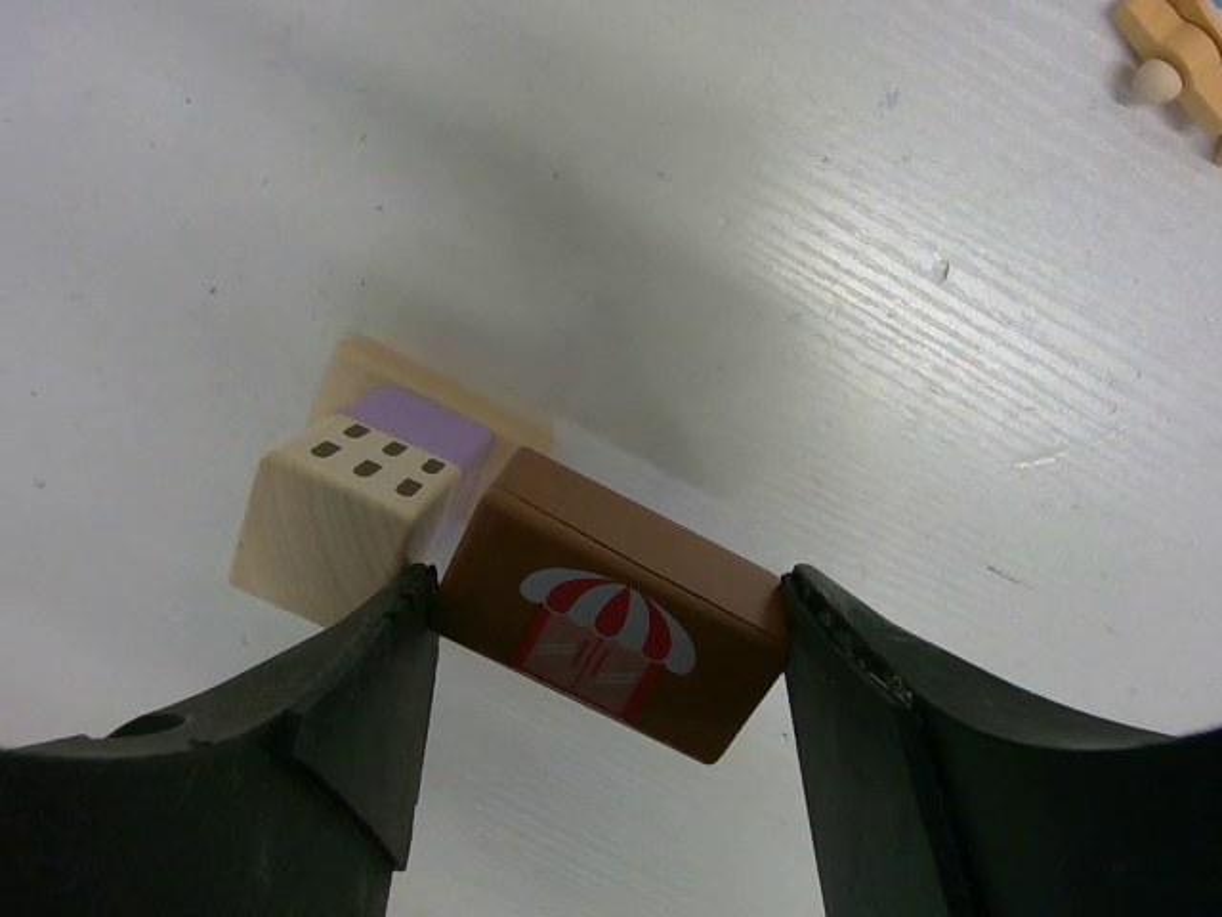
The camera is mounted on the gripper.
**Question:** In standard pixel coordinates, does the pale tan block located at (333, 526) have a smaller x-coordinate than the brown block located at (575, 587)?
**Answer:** Yes.

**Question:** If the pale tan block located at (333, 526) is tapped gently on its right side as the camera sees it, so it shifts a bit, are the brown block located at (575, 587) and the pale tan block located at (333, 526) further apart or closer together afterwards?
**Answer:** Further apart.

